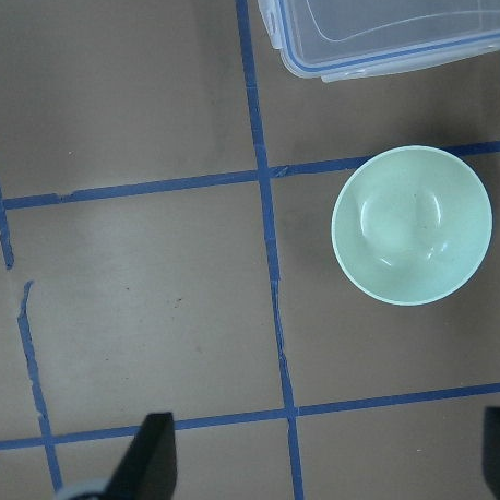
the green bowl_width (cm): 14
the green bowl depth from viewpoint (cm): 48
